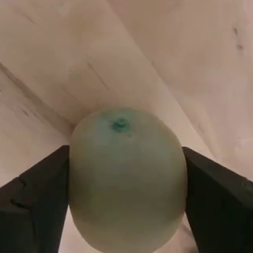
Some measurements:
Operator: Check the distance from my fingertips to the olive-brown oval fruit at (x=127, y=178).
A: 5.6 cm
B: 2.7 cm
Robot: B
